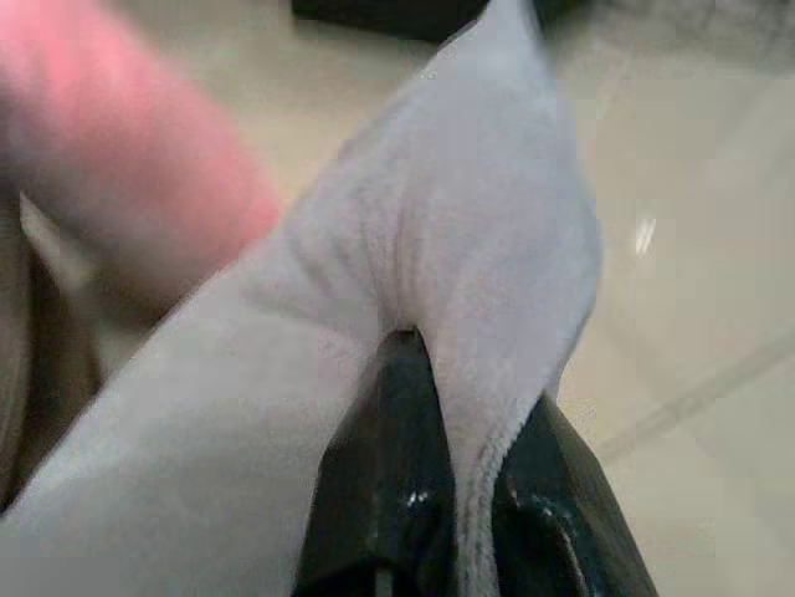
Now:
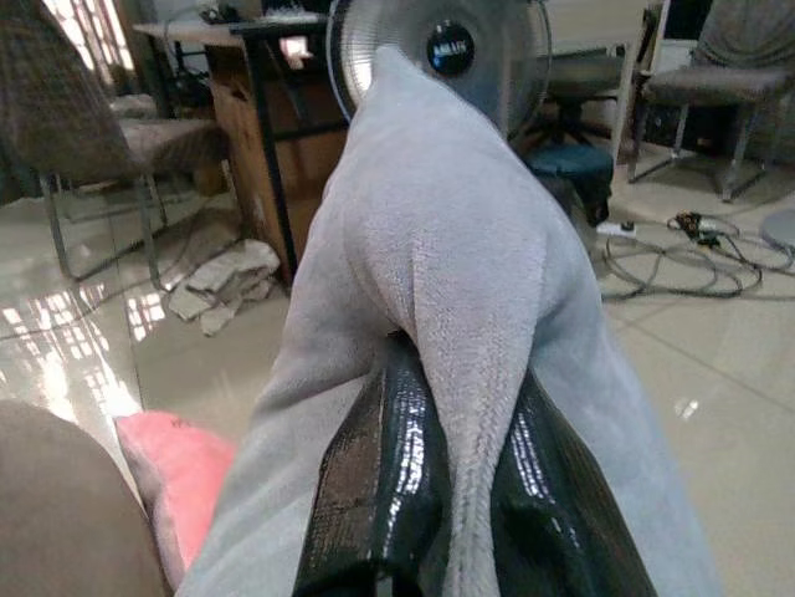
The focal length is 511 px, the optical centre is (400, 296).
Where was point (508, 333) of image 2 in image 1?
moved
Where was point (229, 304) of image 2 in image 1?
out of view
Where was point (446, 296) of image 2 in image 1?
moved
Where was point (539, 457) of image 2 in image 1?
on the gripper
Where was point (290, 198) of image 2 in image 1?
out of view
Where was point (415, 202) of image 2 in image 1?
moved
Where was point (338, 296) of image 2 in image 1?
moved
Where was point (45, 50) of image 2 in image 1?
out of view
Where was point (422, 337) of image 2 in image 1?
moved
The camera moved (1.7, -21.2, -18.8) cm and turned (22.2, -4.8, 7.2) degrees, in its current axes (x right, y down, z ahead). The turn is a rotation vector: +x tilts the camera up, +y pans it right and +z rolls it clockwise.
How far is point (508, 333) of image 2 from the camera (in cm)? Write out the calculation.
In image 1: it moved, so can't triangulate
Depth ≈ 7.0 cm
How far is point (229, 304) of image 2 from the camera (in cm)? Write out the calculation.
In image 1: out of view, so can't triangulate
Depth ≈ 131.4 cm
